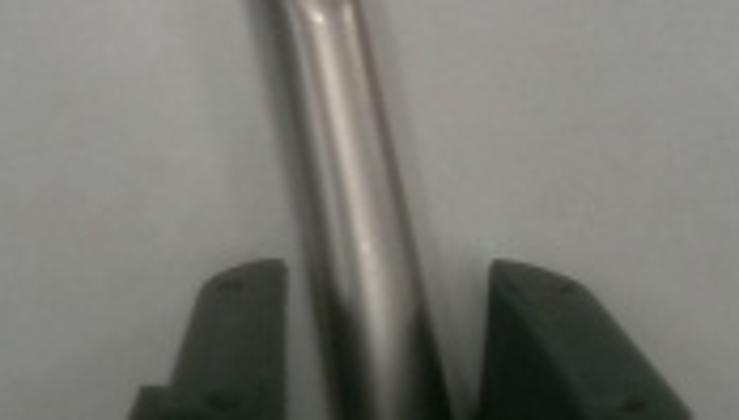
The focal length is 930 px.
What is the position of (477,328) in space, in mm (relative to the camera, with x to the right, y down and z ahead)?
(12, 14, 108)

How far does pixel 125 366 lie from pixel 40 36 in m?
0.041

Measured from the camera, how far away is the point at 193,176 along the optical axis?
11.1 centimetres

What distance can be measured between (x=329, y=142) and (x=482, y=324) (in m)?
0.028

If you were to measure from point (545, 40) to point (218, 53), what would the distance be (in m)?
0.040

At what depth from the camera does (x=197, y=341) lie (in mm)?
79

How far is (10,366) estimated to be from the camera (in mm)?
108

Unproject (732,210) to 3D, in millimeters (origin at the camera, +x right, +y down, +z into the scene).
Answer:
(44, 0, 115)

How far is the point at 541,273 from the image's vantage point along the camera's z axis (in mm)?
104

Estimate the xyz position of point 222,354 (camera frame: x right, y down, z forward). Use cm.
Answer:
(-1.2, 1.2, 7.7)

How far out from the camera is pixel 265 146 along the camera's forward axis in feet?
0.367

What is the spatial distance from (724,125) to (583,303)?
0.042 m

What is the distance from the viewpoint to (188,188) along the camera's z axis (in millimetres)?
111

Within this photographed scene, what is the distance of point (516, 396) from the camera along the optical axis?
0.084 meters

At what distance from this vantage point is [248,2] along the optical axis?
113 millimetres

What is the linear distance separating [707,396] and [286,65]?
0.212ft

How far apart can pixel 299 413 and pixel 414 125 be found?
38 mm

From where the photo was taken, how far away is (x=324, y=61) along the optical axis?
113 mm
